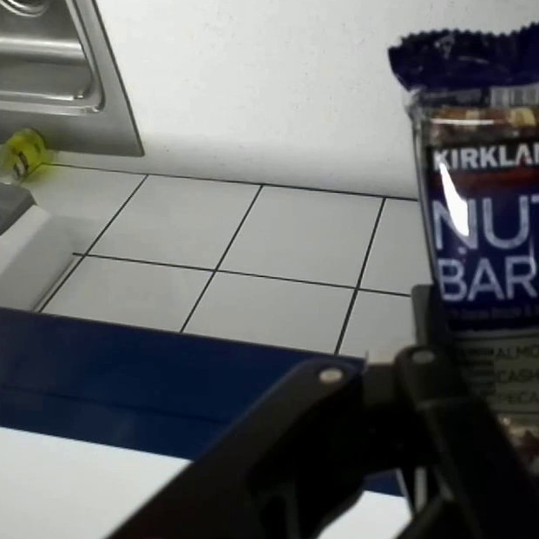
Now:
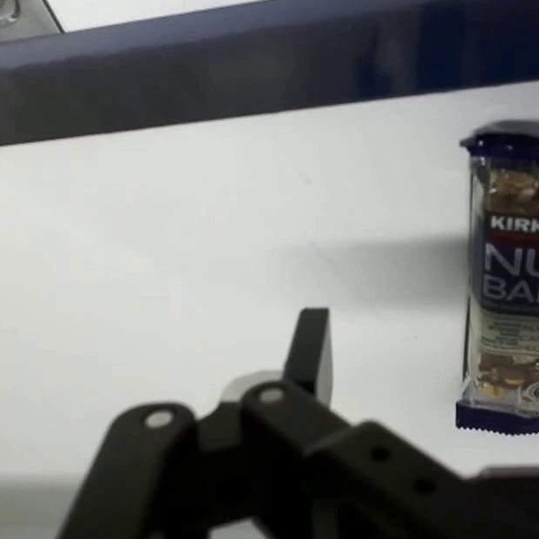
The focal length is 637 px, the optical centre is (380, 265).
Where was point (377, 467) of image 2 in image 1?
on the gripper
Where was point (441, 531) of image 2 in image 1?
on the gripper
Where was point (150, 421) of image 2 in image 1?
on the gripper
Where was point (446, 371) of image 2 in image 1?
out of view
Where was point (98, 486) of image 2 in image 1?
on the gripper
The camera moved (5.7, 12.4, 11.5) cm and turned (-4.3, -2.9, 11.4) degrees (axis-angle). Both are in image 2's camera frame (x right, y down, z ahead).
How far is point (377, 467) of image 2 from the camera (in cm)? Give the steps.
Same point in image 1: it moves with the camera, so can't triangulate
Depth ~ 9.0 cm
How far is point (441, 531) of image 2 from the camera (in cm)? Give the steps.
Same point in image 1: it moves with the camera, so can't triangulate
Depth ~ 7.6 cm
